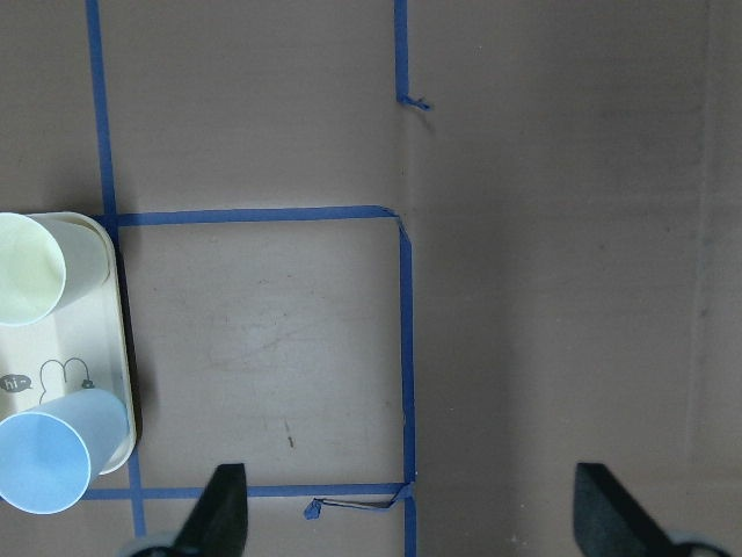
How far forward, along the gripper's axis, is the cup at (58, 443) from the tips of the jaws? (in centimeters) It's 26.7 centimeters.
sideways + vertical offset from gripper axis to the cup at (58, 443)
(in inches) Move the gripper 10.8 inches left and 4.2 inches down.
